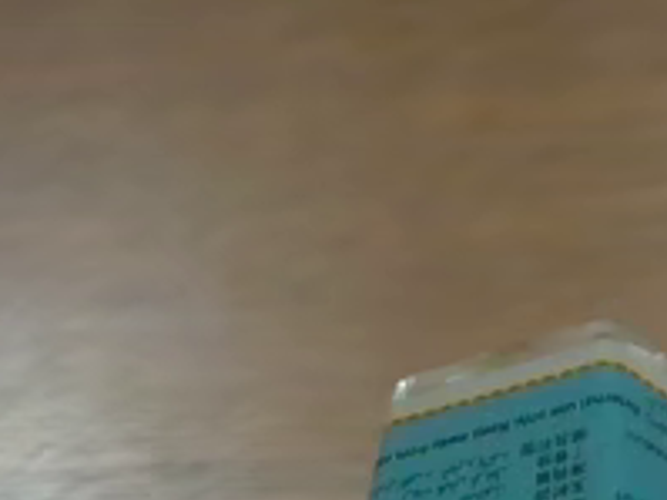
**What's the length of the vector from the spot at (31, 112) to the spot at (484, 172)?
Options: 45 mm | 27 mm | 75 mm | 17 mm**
75 mm

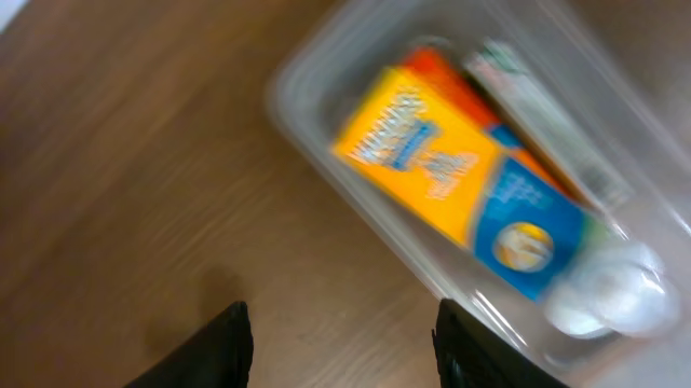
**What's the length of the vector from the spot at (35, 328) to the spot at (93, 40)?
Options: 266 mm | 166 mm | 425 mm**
266 mm

